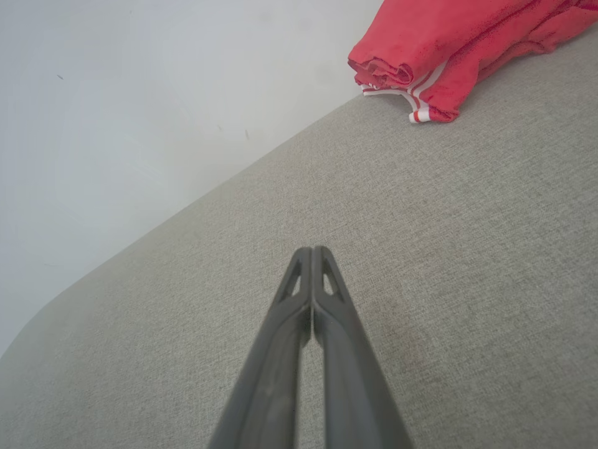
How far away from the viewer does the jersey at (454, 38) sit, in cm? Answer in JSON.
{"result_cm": 21.7}
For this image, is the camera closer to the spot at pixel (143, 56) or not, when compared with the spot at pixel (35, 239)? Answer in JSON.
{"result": true}
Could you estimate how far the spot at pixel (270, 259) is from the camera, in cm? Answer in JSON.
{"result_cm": 24.6}
